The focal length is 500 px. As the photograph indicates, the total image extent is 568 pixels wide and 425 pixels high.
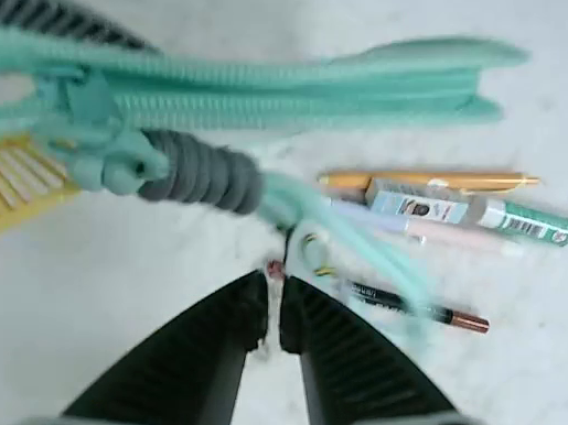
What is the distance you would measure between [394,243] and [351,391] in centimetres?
24.6

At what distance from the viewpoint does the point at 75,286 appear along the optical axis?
293 millimetres

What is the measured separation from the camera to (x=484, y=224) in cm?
32.6

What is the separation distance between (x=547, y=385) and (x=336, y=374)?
11.93 inches

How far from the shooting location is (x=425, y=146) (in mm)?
334

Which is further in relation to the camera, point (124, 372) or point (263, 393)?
point (263, 393)

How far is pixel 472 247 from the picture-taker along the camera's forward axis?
33.5 centimetres

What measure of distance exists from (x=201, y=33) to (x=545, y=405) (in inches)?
13.25

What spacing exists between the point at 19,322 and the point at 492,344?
293mm

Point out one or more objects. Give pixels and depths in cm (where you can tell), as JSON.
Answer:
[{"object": "mint-green pouch", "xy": [297, 97]}, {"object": "gold pen", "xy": [429, 177], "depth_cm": 32.9}, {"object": "teal-labelled pen", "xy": [472, 215], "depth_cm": 32.8}, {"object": "zip slider", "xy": [93, 106]}, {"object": "brown pencil", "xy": [467, 320], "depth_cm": 32.2}, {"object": "mint cord", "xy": [373, 257]}]

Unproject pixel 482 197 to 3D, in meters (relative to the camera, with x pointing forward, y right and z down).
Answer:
(0.328, 0.132, -0.010)

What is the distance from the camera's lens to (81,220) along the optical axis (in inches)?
11.71

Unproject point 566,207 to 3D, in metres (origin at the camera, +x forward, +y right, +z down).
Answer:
(0.345, 0.198, -0.003)

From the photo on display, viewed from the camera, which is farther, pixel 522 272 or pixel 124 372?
pixel 522 272

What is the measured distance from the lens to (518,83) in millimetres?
350

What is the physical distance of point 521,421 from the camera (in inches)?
13.01

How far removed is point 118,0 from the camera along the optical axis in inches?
12.43
